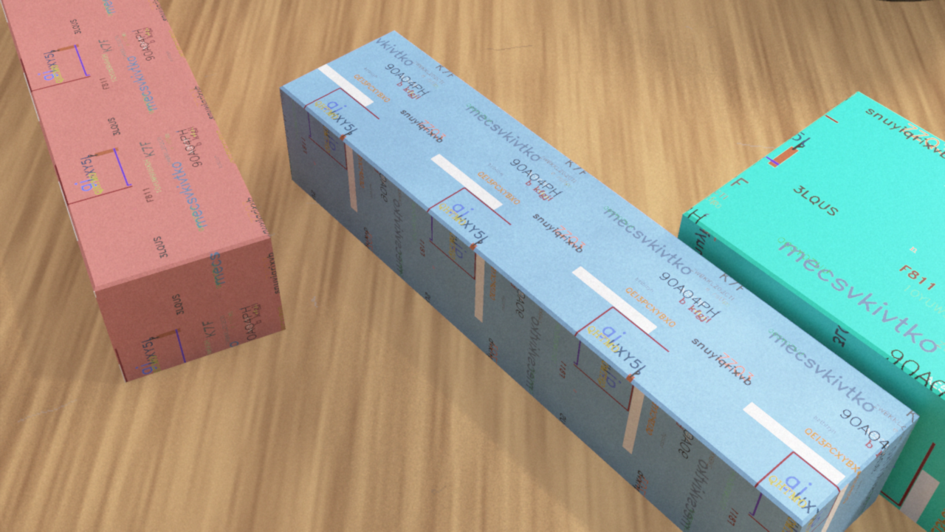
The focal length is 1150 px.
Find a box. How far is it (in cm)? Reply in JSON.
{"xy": [591, 301], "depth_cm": 29.3}
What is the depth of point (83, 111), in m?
0.339
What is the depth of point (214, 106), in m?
0.404
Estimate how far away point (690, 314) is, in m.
0.291
